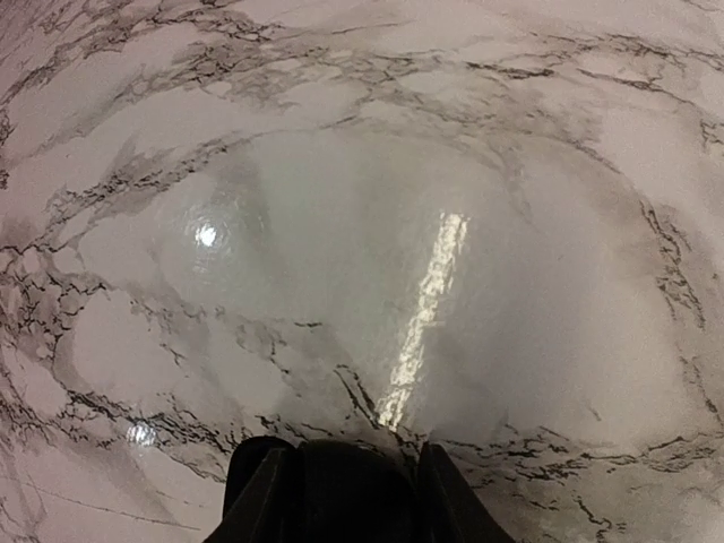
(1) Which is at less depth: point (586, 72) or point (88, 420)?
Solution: point (586, 72)
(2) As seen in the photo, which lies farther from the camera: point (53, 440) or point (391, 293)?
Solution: point (53, 440)
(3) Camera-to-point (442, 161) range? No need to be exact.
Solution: 0.11 m
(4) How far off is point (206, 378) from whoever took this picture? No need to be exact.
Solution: 0.12 m
